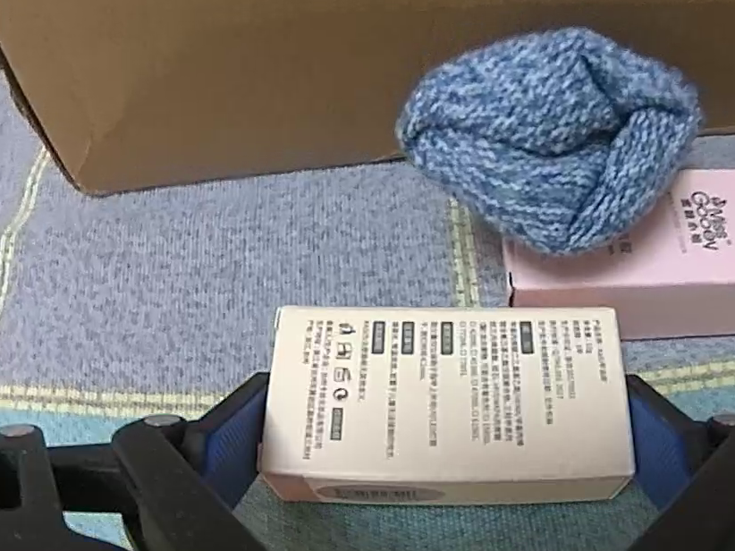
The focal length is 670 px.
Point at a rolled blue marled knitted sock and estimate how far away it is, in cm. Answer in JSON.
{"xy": [551, 150], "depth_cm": 12.6}
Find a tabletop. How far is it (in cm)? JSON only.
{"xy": [10, 307], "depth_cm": 17.7}
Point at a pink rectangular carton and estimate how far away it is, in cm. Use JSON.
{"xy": [663, 267], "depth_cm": 15.8}
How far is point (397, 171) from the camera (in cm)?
21.1
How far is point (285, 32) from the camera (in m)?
0.158
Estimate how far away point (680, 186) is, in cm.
17.4
